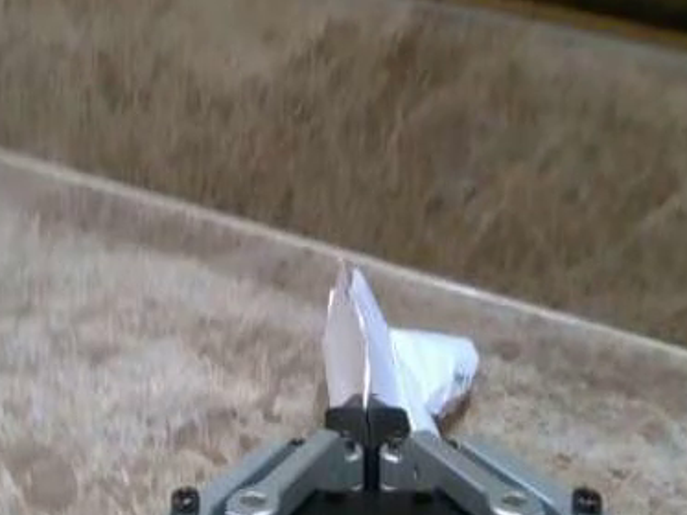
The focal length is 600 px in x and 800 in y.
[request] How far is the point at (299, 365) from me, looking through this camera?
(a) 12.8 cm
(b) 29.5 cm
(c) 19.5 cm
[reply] b
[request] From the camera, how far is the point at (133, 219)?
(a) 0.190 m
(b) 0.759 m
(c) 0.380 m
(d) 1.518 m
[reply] c
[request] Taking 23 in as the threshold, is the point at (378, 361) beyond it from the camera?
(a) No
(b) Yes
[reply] a
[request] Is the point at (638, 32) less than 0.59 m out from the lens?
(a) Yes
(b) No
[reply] a
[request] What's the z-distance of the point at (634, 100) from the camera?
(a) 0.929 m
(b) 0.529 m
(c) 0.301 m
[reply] c
